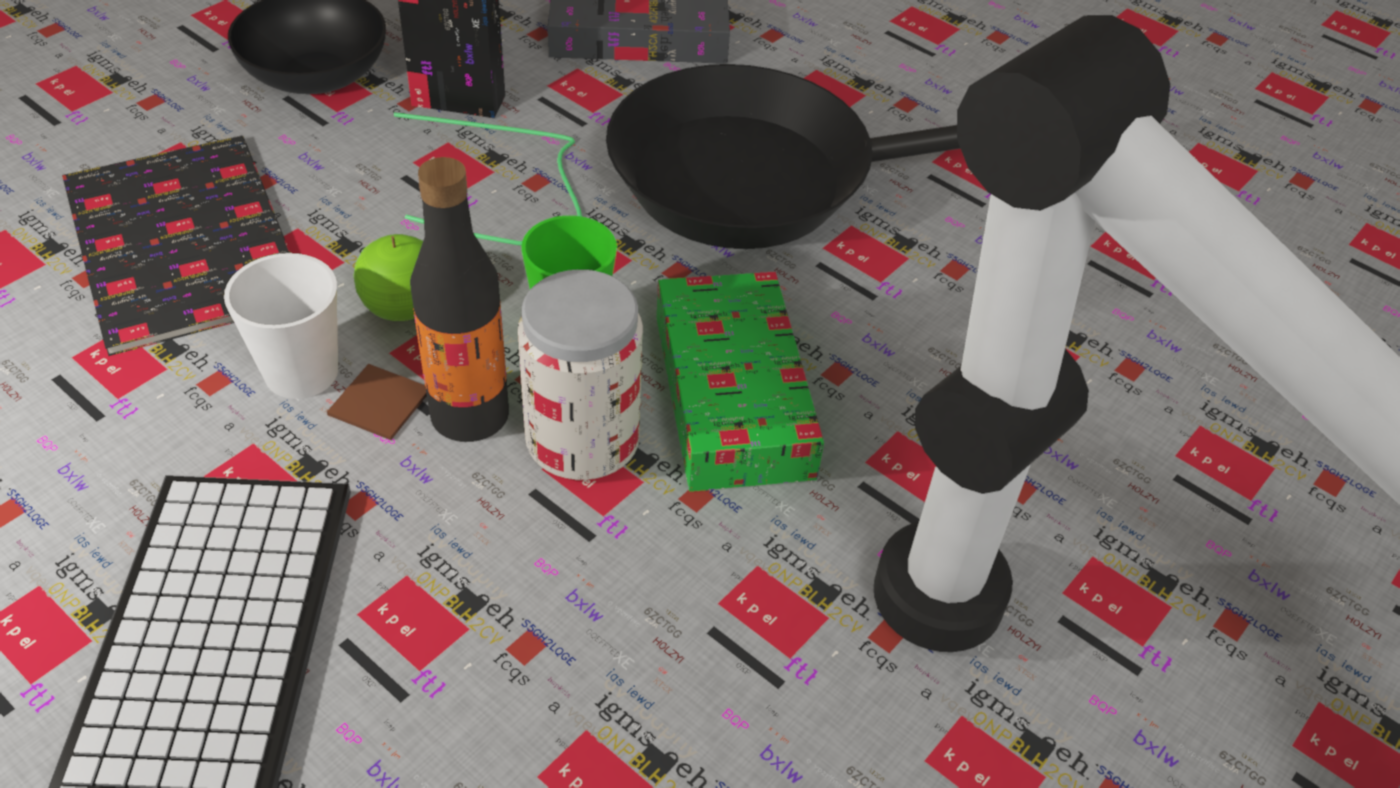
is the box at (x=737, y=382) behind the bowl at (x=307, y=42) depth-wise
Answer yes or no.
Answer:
No.
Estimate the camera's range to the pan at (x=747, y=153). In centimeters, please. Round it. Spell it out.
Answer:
One hundred twenty-three centimetres.
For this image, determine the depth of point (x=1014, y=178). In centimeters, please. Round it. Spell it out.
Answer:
Sixty-two centimetres.
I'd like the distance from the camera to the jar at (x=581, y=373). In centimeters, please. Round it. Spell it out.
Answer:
Eighty-seven centimetres.
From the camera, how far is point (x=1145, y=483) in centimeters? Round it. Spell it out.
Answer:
Ninety-nine centimetres.
